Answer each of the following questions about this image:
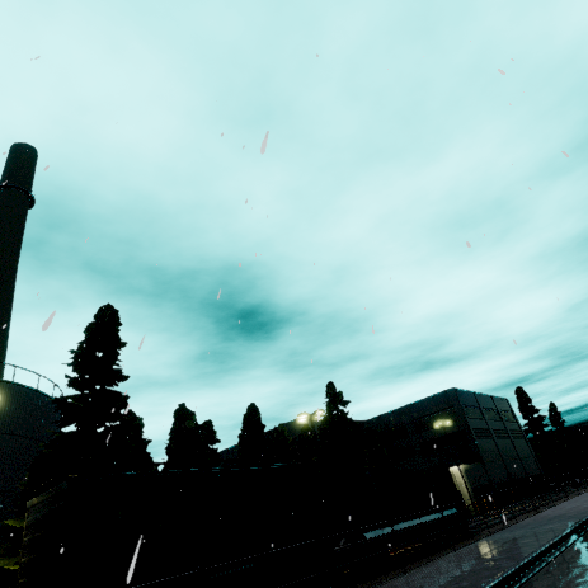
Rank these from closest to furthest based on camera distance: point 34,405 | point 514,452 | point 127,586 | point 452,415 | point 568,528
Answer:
point 127,586 < point 568,528 < point 34,405 < point 452,415 < point 514,452

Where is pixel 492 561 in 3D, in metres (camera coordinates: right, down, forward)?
(7.65, 10.34, 16.43)

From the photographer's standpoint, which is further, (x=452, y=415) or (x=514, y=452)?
(x=514, y=452)

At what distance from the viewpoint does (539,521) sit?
26939 mm

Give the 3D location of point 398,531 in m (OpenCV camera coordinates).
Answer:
(5.37, 12.25, 21.83)

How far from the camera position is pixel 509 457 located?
6317 centimetres

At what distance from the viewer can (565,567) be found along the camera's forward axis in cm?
1411

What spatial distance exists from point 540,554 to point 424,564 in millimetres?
6990

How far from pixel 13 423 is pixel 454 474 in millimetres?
45385

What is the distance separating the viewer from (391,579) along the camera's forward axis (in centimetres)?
1903

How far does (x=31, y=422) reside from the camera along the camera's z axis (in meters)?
26.7

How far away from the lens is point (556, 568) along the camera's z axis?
560 inches

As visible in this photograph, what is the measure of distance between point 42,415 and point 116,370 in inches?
306

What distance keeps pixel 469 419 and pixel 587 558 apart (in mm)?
47180

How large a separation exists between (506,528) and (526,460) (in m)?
49.3

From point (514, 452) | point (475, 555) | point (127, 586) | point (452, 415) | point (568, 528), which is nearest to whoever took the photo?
point (127, 586)

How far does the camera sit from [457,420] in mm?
58232

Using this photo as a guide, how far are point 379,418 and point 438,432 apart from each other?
986 cm

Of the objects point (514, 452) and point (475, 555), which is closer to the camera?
point (475, 555)

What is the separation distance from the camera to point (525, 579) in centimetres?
1332

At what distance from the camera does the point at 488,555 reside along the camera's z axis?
18161mm

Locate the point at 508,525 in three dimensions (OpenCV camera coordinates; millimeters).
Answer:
(15020, 16160, 29612)
